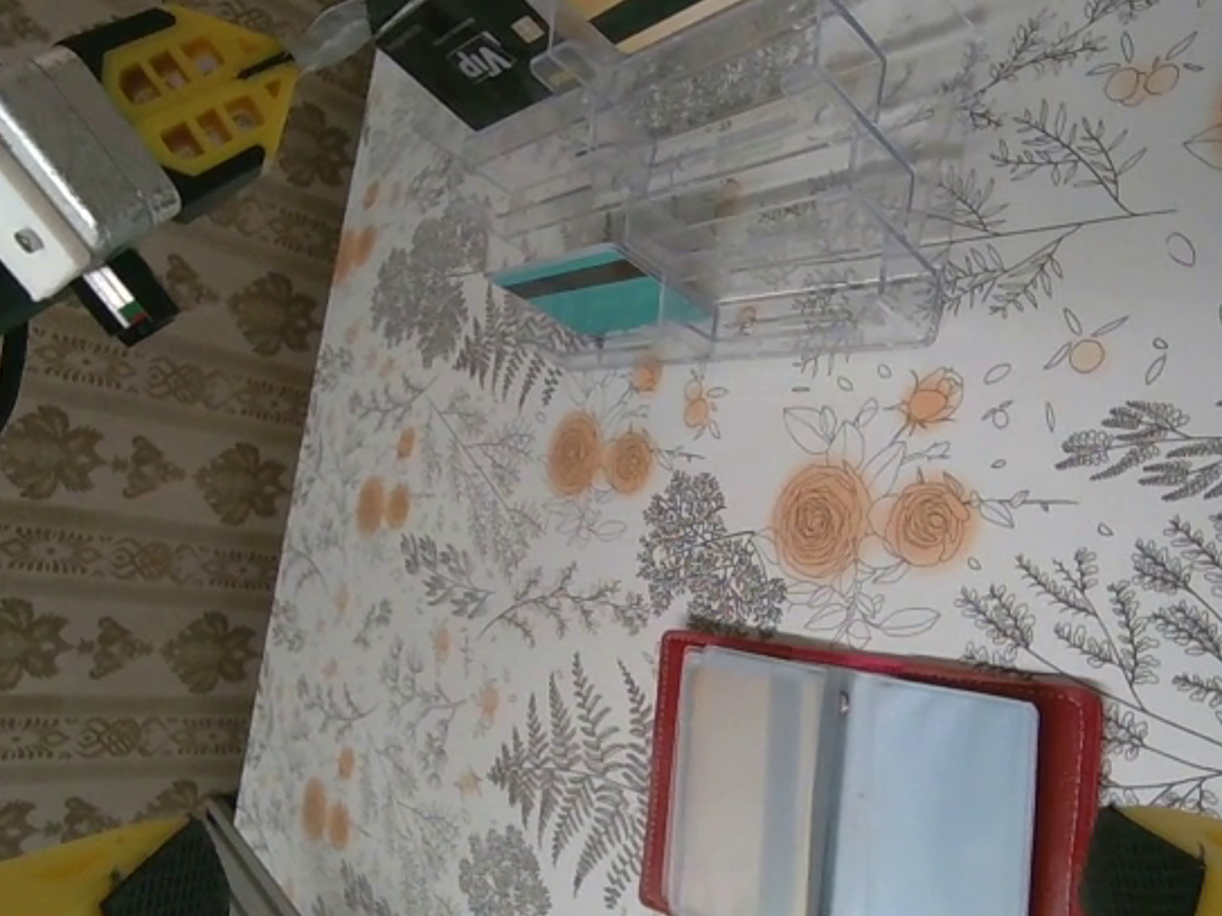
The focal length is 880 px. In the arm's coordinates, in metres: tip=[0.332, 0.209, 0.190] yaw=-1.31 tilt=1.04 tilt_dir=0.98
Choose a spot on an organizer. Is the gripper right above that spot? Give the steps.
Organizer: at (732, 176)
Spot straight below the gripper: (1202, 793)
Offset right in the picture ≈ -0.128 m
Offset up in the picture ≈ 0.238 m
Picture right, in the arm's axes = (cos(yaw), sin(yaw)) = (cos(-1.31), sin(-1.31)) = (0.258, -0.966)
Picture up, in the arm's axes = (-sin(yaw), cos(yaw)) = (0.966, 0.258)
Move = offset right * picture right + offset up * picture up = -0.128 * (0.258, -0.966) + 0.238 * (0.966, 0.258) = (0.197, 0.185) m
Target = tip + move = (0.332, 0.209) + (0.197, 0.185) = (0.529, 0.394) m
Distance to move = sqrt(0.197^2 + 0.185^2) = 0.270 m
Lined up (within 0.02 m)? 0.270 >= 0.02, so no
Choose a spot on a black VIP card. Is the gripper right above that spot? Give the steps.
Black VIP card: at (471, 41)
Spot straight below the gripper: (1202, 793)
Offset right in the picture ≈ -0.165 m
Offset up in the picture ≈ 0.267 m
Picture right, in the arm's axes = (cos(yaw), sin(yaw)) = (cos(-1.31), sin(-1.31)) = (0.258, -0.966)
Picture up, in the arm's axes = (-sin(yaw), cos(yaw)) = (0.966, 0.258)
Move = offset right * picture right + offset up * picture up = -0.165 * (0.258, -0.966) + 0.267 * (0.966, 0.258) = (0.215, 0.228) m
Target = tip + move = (0.332, 0.209) + (0.215, 0.228) = (0.547, 0.437) m
Distance to move = sqrt(0.215^2 + 0.228^2) = 0.313 m
Lined up (within 0.02 m)? 0.313 >= 0.02, so no
